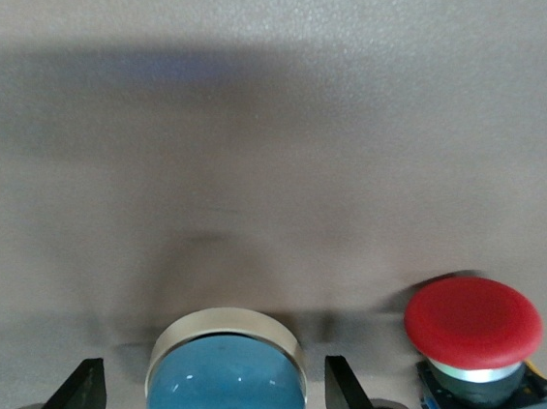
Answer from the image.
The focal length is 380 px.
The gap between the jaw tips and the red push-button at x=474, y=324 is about 0.10 m.
